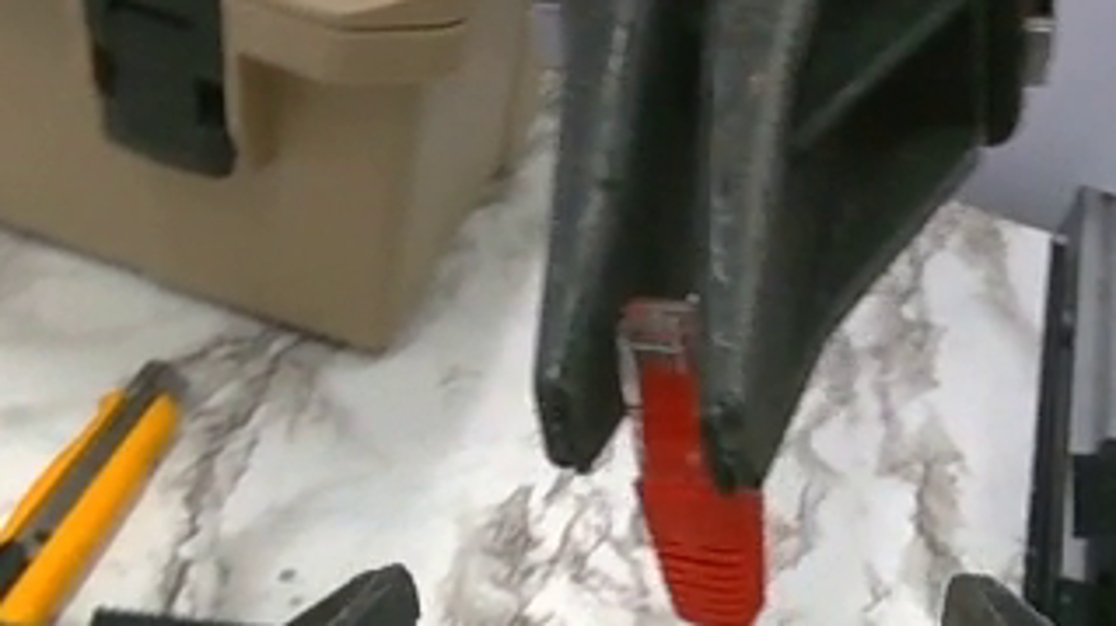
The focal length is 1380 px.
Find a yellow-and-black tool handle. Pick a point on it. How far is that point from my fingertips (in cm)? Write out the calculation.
Where the fingertips would meet: pixel (676, 607), depth: about 14.9 cm
Yellow-and-black tool handle: pixel (1, 606), depth: about 44.4 cm
Ahead = object depth - fingertip depth = 44.4 - 14.9 = 29.5 cm
Right of the fingertips: about -23.4 cm
Down from the fingertips: about 3.8 cm
Total distance = sqrt(ahead^2 + right^2 + down^2) = sqrt(29.5^2 + (-23.4)^2 + 3.8^2) = 37.8 cm
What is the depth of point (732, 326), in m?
0.141
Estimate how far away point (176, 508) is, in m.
0.506
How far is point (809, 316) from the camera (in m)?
0.167
